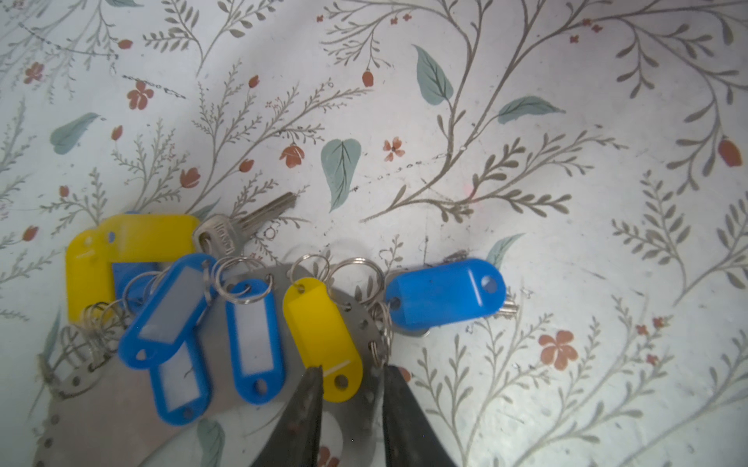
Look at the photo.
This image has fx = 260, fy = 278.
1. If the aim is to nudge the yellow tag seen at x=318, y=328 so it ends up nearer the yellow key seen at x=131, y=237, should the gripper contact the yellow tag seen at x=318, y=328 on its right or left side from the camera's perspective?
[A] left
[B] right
B
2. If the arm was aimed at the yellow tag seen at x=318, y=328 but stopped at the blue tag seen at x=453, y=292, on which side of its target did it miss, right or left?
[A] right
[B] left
A
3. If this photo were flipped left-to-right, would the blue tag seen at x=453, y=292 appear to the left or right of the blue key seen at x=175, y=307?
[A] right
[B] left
B
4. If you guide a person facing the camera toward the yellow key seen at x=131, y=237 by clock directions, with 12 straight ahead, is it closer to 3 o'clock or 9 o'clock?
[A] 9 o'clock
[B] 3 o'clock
B
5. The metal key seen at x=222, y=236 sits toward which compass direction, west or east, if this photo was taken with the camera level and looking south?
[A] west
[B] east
B
